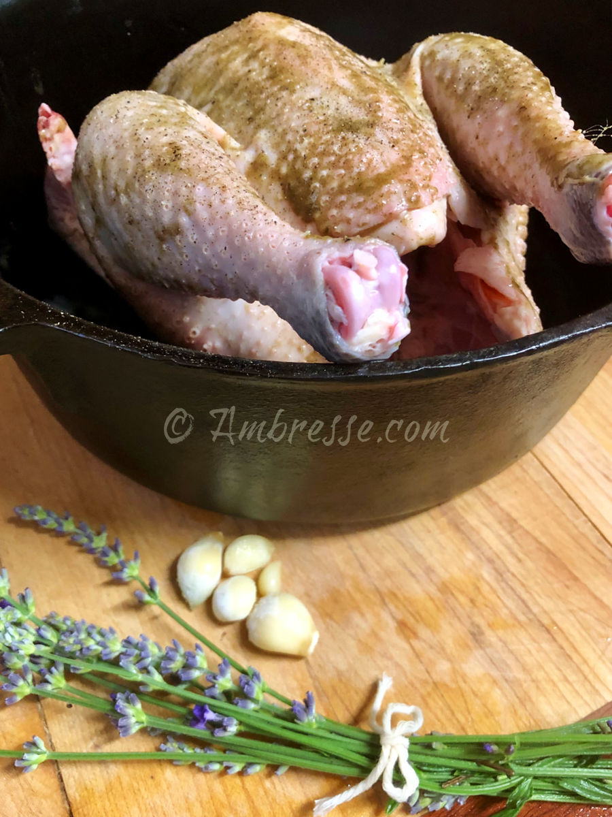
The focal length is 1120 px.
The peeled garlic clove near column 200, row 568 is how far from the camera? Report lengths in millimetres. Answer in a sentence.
The peeled garlic clove near column 200, row 568 sits 439 mm from the camera.
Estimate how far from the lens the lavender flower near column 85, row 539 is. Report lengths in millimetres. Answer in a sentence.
Relative to the camera, the lavender flower near column 85, row 539 sits at a depth of 443 mm.
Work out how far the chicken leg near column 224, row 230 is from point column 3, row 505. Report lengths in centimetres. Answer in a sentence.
A string stretched from the chicken leg near column 224, row 230 to point column 3, row 505 would measure 16.8 cm.
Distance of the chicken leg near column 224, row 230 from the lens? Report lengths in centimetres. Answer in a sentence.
The chicken leg near column 224, row 230 is at a depth of 37.3 cm.
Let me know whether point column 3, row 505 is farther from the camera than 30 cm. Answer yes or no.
Yes
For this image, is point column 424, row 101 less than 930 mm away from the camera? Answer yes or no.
Yes
